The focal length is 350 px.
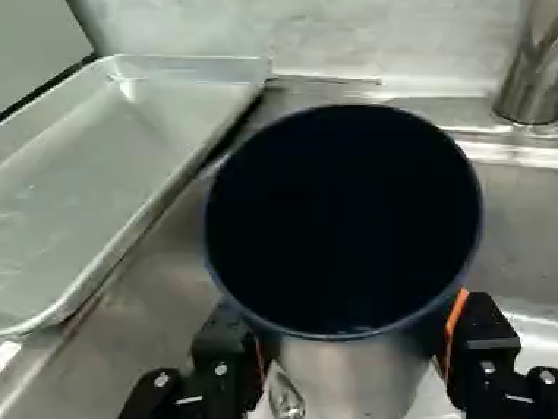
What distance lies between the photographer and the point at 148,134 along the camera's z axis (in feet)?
1.26

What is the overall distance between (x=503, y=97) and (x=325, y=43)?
20.1 cm

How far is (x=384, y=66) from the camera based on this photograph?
37.1cm

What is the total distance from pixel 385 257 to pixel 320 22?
0.984 feet

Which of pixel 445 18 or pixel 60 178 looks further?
pixel 60 178

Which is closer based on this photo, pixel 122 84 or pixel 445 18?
pixel 445 18

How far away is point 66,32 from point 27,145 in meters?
0.14

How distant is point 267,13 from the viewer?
0.39 meters

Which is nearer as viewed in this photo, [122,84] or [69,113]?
[69,113]

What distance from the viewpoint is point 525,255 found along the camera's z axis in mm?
295

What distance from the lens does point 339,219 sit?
6.41 inches

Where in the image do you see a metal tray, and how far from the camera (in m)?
[60,194], 0.342 m

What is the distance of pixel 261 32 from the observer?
40.9cm

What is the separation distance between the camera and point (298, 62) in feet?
1.35

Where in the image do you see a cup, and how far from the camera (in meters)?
(341, 219), 0.163 meters

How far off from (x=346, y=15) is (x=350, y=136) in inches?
11.17

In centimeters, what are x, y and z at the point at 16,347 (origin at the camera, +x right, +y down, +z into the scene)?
(-15.6, 8.5, 24.5)

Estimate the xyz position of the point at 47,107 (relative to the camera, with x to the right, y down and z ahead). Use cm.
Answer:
(-24.1, -10.8, 43.1)

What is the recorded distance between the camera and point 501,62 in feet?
1.03
